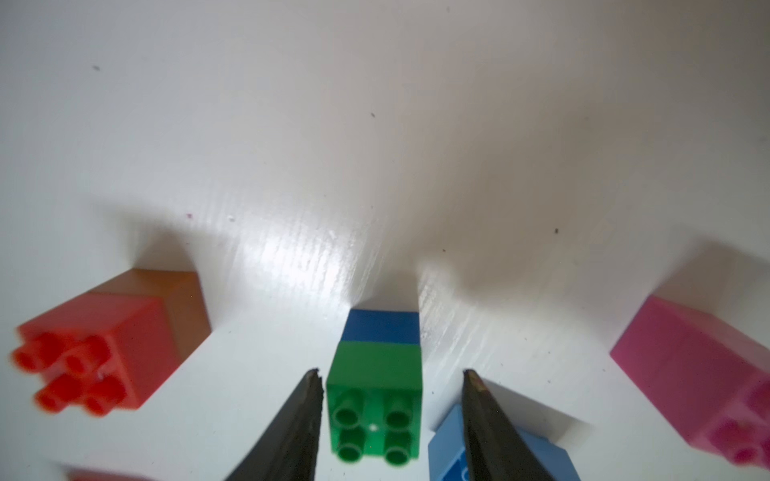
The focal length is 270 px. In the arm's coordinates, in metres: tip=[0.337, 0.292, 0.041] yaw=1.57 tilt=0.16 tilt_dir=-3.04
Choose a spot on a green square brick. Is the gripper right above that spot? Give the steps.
Green square brick: at (375, 374)
Spot straight below the gripper: (391, 390)
Offset right in the picture: about -0.005 m
Offset up in the picture: about 0.011 m
Picture right, in the arm's axes = (cos(yaw), sin(yaw)) = (cos(1.57), sin(1.57)) = (0.001, 1.000)
Picture up, in the arm's axes = (-sin(yaw), cos(yaw)) = (-1.000, 0.001)
Move = offset right * picture right + offset up * picture up = -0.005 * (0.001, 1.000) + 0.011 * (-1.000, 0.001) = (-0.011, -0.005) m
Goal = tip + move = (0.337, 0.292) + (-0.011, -0.005) = (0.326, 0.287) m
Distance to move = sqrt((-0.011)^2 + (-0.005)^2) = 0.012 m
Lined up (within 0.02 m)? 0.012 < 0.02, so yes
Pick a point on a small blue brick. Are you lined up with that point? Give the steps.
Small blue brick: at (370, 326)
Spot straight below the gripper: (391, 390)
Offset right in the picture: about -0.009 m
Offset up in the picture: about 0.011 m
Picture right, in the arm's axes = (cos(yaw), sin(yaw)) = (cos(1.57), sin(1.57)) = (0.001, 1.000)
Picture up, in the arm's axes = (-sin(yaw), cos(yaw)) = (-1.000, 0.001)
Move = offset right * picture right + offset up * picture up = -0.009 * (0.001, 1.000) + 0.011 * (-1.000, 0.001) = (-0.011, -0.009) m
Goal = tip + move = (0.337, 0.292) + (-0.011, -0.009) = (0.326, 0.283) m
Distance to move = sqrt((-0.011)^2 + (-0.009)^2) = 0.014 m
Lined up (within 0.02 m)? 0.014 < 0.02, so yes
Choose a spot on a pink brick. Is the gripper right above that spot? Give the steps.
Pink brick: at (699, 368)
Spot straight below the gripper: (391, 390)
Offset right in the picture: about 0.106 m
Offset up in the picture: about 0.009 m
Picture right, in the arm's axes = (cos(yaw), sin(yaw)) = (cos(1.57), sin(1.57)) = (0.001, 1.000)
Picture up, in the arm's axes = (-sin(yaw), cos(yaw)) = (-1.000, 0.001)
Move = offset right * picture right + offset up * picture up = 0.106 * (0.001, 1.000) + 0.009 * (-1.000, 0.001) = (-0.009, 0.106) m
Goal = tip + move = (0.337, 0.292) + (-0.009, 0.106) = (0.328, 0.398) m
Distance to move = sqrt((-0.009)^2 + 0.106^2) = 0.106 m
Lined up (within 0.02 m)? 0.106 >= 0.02, so no
